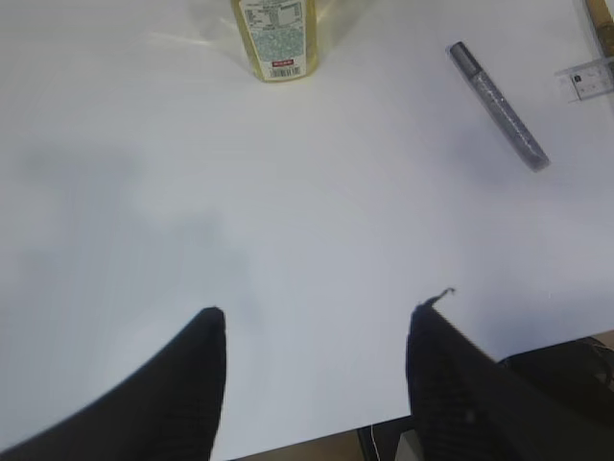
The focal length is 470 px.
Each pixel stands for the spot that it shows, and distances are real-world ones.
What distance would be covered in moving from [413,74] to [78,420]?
1.309ft

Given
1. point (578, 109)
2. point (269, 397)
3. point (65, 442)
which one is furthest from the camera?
point (578, 109)

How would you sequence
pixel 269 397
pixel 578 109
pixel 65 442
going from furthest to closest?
pixel 578 109, pixel 269 397, pixel 65 442

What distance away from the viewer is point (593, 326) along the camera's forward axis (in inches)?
14.82

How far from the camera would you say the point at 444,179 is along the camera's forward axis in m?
0.400

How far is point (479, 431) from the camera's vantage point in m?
0.075

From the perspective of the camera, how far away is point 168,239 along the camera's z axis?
1.303 feet

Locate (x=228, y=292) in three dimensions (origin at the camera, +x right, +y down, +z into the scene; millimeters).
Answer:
(-65, 63, 388)

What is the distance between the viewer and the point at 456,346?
0.314ft

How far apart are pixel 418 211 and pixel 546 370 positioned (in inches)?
6.21

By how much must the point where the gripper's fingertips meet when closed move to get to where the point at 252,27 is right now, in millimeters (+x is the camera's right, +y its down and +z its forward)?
(-40, -162, 208)

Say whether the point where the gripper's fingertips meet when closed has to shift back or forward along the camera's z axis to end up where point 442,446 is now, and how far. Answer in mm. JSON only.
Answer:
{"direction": "back", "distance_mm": 27}

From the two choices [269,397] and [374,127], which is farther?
[374,127]

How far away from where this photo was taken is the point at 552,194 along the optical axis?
39.5 cm

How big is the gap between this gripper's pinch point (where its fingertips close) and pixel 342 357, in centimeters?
27.0

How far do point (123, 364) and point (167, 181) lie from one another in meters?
0.153

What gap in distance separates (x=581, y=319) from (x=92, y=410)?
1.301 ft

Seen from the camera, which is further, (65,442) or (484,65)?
(484,65)

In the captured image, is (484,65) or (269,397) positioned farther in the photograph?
(484,65)

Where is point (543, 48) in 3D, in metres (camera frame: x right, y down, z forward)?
(0.207, -0.146, 0.418)

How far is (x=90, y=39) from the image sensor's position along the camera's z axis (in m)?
0.431

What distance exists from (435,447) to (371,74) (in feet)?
1.193

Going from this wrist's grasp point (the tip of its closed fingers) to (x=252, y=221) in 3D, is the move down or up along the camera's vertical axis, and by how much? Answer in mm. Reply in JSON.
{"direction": "up", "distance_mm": 27}

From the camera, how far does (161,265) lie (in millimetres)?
393

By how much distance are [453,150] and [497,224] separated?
72 mm

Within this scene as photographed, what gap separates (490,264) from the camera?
387mm

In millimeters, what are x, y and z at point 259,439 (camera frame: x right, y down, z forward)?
(-37, 173, 368)
